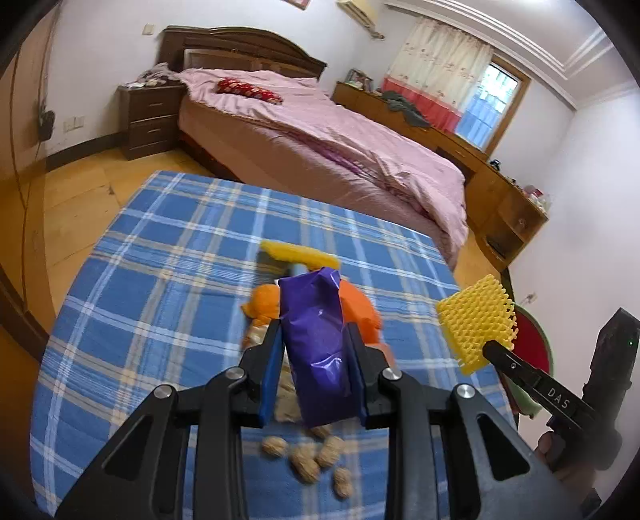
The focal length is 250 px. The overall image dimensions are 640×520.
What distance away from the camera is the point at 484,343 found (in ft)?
0.603

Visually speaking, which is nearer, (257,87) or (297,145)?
(297,145)

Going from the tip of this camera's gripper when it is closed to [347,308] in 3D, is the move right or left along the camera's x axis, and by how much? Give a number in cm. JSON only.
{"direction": "right", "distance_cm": 2.4}

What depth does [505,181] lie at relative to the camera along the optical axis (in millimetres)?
2108

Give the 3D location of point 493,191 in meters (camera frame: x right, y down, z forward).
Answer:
(2.079, -0.867, 2.257)

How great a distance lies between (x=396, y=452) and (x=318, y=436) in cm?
15.4

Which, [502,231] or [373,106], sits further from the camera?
[373,106]

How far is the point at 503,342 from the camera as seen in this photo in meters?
0.171

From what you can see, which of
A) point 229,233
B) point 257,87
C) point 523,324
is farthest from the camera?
point 257,87

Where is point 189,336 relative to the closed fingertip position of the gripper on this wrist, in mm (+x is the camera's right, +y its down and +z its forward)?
(-111, 28, 58)

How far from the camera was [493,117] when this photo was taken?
2.321m

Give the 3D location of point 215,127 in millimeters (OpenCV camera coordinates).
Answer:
(-579, -782, 1155)

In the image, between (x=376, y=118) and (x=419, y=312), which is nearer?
(x=419, y=312)

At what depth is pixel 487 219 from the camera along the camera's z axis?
2353mm

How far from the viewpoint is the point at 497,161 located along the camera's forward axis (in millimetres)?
2401

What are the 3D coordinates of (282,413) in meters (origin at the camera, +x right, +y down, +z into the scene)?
(-0.026, 0.114, 0.162)

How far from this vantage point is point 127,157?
118.2 cm

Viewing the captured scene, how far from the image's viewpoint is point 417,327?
292mm

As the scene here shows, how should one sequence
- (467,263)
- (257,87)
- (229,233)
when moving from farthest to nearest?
1. (467,263)
2. (257,87)
3. (229,233)

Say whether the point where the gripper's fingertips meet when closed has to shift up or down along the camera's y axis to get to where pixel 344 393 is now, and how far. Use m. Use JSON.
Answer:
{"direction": "down", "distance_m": 0.019}

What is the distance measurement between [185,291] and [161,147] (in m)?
1.729

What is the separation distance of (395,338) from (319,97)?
2.524 metres

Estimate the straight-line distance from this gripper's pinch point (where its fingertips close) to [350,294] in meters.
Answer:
0.089

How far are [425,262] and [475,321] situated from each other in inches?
9.21

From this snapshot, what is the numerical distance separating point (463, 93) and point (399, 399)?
3685 mm

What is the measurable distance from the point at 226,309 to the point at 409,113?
3.311m

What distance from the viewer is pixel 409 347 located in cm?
26.5
